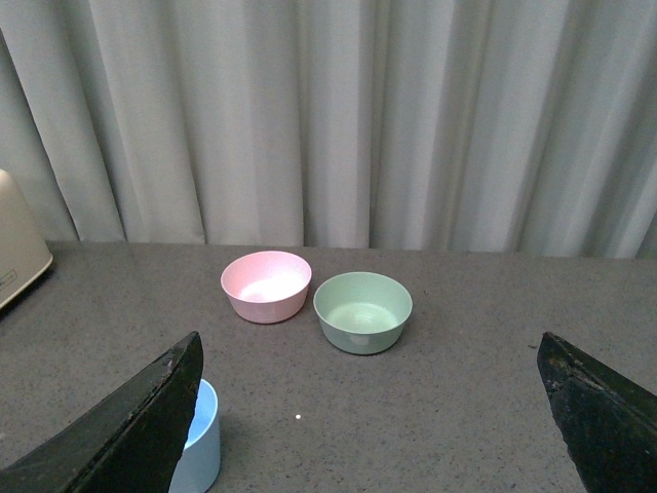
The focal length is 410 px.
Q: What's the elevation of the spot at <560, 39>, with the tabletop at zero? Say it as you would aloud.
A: Thirteen inches
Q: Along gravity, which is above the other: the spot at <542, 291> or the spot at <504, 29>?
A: The spot at <504, 29>
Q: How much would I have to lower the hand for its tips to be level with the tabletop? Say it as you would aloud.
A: Eleven inches
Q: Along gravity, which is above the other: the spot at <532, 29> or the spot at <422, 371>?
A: The spot at <532, 29>
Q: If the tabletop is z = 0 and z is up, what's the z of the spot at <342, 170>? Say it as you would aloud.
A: Five inches
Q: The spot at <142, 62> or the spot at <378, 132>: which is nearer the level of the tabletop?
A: The spot at <378, 132>
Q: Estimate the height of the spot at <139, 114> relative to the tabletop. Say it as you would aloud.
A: Nine inches
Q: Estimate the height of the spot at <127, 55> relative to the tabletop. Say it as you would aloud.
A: Twelve inches
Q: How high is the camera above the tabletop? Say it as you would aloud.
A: Fourteen inches
